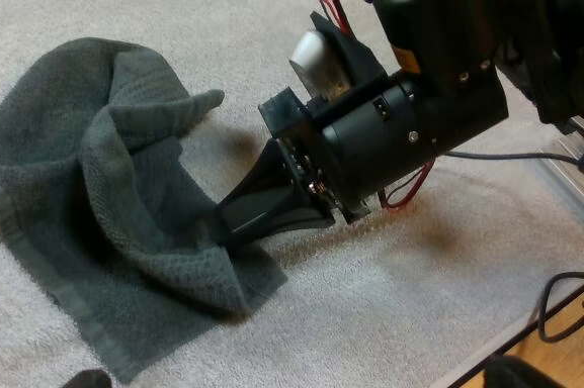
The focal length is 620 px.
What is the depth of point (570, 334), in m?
0.493
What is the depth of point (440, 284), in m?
0.477
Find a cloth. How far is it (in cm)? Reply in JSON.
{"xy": [92, 199], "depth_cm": 39.1}
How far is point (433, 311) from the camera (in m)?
0.461
